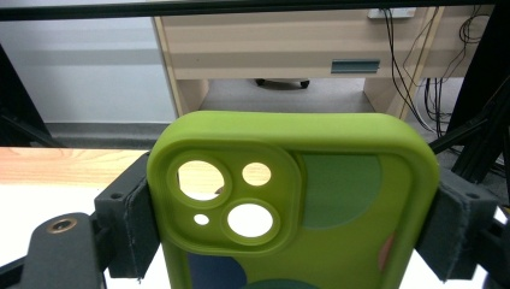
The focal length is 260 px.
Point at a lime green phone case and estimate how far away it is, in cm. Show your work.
Location: (337, 204)
Opposite edges: (153, 200), (431, 200)
Size in the image = 431 - 153 = 278 px
True size ≈ 8.0 cm
Depth = focal length * true size / size in the image = 260 * 8.0 / 278 = 7.5 cm
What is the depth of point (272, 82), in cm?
203.7
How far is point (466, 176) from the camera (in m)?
1.077
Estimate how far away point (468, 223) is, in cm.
6.6
